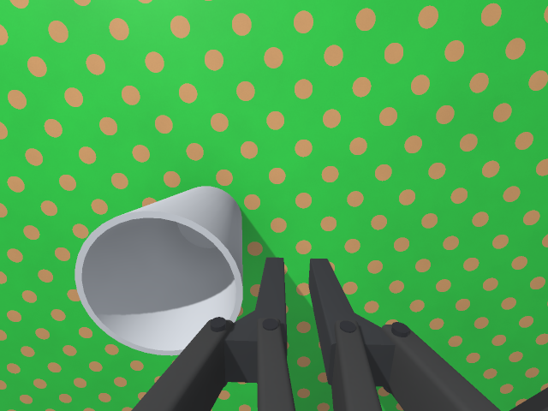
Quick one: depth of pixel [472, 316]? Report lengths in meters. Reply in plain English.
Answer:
The camera sees pixel [472, 316] at a depth of 0.238 m.
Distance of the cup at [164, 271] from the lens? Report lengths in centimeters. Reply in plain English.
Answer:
The cup at [164, 271] appears at a camera distance of 17.6 cm.
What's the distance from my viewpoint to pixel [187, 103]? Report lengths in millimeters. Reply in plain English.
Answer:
The camera is separated from pixel [187, 103] by 186 mm.
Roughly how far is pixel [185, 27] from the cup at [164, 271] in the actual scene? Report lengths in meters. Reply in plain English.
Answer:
The cup at [164, 271] lies at a distance from pixel [185, 27] of about 0.157 m.
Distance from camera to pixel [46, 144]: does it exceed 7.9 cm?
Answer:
Yep.
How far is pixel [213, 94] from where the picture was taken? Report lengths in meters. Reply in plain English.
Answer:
Along the camera's viewing axis, pixel [213, 94] is 0.185 m out.
